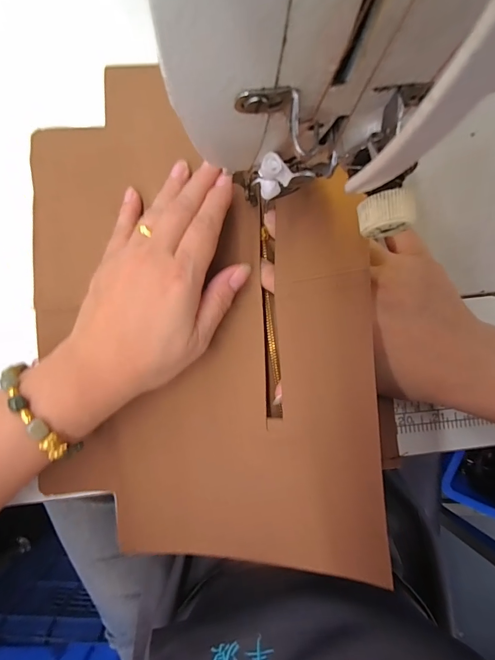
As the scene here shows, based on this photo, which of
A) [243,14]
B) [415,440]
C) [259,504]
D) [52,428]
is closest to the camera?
[243,14]

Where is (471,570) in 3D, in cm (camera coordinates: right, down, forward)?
(71.2, 77.3, 108.3)

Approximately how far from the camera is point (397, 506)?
415mm

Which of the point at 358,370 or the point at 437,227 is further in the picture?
the point at 437,227

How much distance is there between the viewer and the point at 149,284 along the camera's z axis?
0.669ft

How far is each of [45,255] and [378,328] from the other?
23.3cm

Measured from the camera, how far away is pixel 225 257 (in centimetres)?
25.5

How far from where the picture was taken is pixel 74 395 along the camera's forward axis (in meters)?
0.20

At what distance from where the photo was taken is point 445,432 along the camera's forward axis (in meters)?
0.26

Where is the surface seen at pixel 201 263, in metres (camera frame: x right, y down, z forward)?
(-0.030, -0.040, 0.217)

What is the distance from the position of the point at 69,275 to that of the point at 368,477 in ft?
0.80

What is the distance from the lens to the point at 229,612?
0.25 metres

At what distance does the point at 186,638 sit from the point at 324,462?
16.2 cm

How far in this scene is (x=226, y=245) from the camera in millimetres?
258

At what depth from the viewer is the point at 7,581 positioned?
660 mm

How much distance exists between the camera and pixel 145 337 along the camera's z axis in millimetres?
205

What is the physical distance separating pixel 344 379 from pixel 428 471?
0.34 m

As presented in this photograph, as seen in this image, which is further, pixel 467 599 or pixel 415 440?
pixel 467 599

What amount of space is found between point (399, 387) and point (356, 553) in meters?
0.10

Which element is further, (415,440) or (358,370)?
(415,440)

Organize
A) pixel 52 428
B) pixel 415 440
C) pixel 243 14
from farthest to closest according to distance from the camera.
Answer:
pixel 415 440, pixel 52 428, pixel 243 14

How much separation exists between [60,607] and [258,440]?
28.28 inches

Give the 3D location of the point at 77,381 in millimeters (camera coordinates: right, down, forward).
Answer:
(-103, 32, 200)
